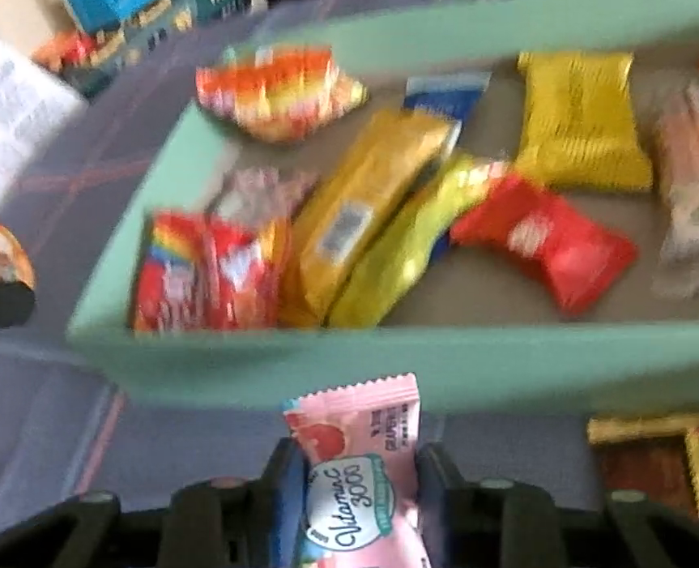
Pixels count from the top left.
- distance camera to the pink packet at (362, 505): 12.9 centimetres
